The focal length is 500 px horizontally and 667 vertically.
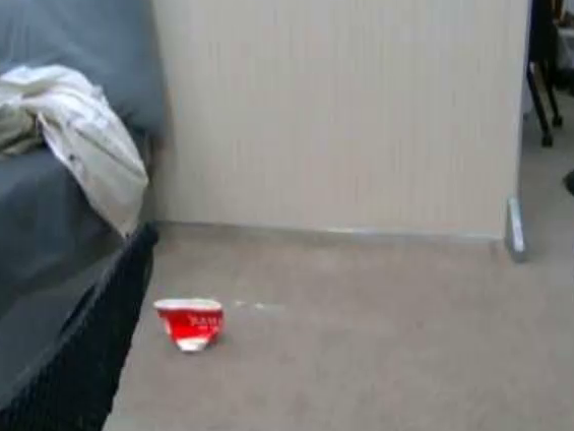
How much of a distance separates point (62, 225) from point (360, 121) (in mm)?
840

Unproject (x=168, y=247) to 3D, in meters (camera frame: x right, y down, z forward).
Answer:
(-0.363, 0.078, 1.573)

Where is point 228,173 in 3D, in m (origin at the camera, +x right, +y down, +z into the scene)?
(-0.190, -0.100, 1.676)

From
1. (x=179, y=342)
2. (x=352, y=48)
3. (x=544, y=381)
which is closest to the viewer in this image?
(x=544, y=381)

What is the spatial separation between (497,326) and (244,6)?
3.272ft

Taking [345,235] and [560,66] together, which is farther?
[560,66]

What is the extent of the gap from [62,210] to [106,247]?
0.185 metres

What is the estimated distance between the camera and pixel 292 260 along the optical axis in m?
1.441

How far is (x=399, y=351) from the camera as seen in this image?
1.037 metres

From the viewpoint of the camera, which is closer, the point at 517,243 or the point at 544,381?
the point at 544,381

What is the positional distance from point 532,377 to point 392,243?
611 millimetres

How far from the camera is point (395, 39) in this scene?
1.427 m

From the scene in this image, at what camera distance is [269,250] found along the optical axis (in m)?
1.506

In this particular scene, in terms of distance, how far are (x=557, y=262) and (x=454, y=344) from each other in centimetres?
48.8

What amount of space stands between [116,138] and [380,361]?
0.884 metres

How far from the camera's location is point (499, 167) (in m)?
1.419

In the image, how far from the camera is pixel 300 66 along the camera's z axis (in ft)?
5.008

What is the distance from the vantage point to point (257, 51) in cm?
155.6

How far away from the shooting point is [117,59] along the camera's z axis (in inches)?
60.86

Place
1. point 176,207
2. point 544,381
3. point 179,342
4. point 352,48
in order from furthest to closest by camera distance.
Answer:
point 176,207 > point 352,48 > point 179,342 > point 544,381

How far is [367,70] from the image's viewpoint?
147.0 cm

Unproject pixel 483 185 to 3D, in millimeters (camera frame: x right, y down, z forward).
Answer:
(583, -66, 1442)

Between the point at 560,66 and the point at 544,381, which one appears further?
the point at 560,66
